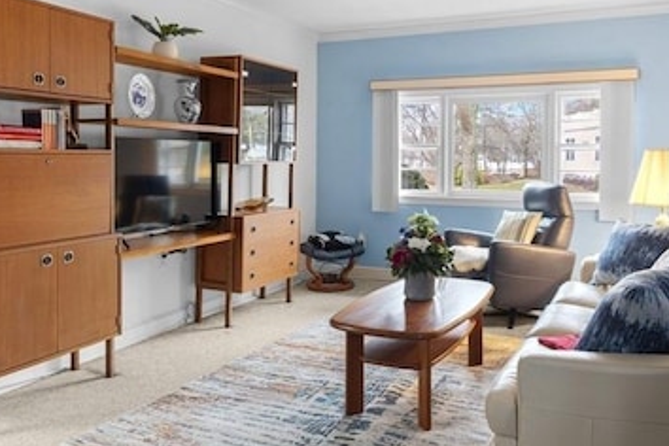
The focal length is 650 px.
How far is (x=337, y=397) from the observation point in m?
3.29

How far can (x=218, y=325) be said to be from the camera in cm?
480

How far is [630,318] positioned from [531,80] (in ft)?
13.0

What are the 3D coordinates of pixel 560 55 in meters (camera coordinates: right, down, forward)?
(1.96, -1.45, 5.52)

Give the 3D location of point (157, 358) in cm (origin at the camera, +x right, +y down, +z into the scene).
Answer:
(-106, 82, 406)

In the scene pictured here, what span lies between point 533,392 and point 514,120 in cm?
426

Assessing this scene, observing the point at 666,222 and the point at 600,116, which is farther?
the point at 600,116

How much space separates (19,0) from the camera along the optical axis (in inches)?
120

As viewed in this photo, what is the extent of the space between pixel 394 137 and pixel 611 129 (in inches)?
78.2

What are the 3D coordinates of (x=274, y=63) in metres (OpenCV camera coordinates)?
(-0.48, -1.31, 5.40)

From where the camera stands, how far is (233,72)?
15.6ft

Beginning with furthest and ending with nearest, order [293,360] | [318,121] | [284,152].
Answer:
1. [318,121]
2. [284,152]
3. [293,360]

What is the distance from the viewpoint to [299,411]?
10.3 ft

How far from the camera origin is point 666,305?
195 cm

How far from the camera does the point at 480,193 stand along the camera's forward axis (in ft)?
19.9

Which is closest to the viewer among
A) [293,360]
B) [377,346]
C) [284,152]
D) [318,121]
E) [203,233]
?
[377,346]

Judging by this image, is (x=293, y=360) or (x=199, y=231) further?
(x=199, y=231)

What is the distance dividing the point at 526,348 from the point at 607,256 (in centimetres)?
204

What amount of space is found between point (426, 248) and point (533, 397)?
138cm

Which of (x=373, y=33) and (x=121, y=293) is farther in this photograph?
(x=373, y=33)

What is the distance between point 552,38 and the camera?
5.54m

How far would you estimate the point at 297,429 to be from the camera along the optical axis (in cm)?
292

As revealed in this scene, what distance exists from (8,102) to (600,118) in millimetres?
4434
